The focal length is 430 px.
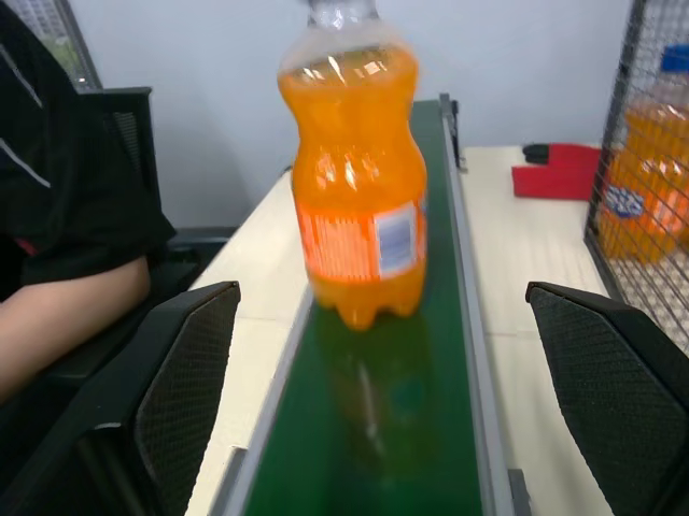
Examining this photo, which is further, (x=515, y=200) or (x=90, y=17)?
(x=90, y=17)

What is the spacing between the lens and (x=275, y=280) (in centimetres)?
41.2

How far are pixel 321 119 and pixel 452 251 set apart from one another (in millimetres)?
114

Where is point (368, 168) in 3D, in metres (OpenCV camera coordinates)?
(0.011, -0.039, 0.183)

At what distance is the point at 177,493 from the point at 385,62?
163 mm

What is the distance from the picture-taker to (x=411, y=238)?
196 millimetres

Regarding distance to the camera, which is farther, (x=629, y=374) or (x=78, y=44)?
(x=78, y=44)

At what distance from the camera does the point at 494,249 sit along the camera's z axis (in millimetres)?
380

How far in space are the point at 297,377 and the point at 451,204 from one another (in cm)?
18.6

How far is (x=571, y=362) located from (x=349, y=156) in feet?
0.41

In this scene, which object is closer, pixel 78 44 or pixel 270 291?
pixel 270 291

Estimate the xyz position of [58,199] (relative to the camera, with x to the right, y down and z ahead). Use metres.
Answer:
(-0.297, -0.062, 0.440)

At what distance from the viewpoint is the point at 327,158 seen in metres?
0.18

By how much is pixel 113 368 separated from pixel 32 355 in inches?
18.48

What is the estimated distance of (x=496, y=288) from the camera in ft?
1.09

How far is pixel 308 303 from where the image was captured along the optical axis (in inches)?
8.89

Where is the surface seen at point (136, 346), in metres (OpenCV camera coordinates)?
(-0.033, 0.014, 0.067)

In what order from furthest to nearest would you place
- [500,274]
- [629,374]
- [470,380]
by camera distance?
[500,274], [470,380], [629,374]

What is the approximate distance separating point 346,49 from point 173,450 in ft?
0.53

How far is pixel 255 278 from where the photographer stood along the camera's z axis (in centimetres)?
42.7

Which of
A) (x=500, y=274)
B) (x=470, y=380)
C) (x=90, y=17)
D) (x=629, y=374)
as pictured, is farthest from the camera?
(x=90, y=17)

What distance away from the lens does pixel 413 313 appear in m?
0.20

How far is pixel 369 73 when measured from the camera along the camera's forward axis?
0.17 metres
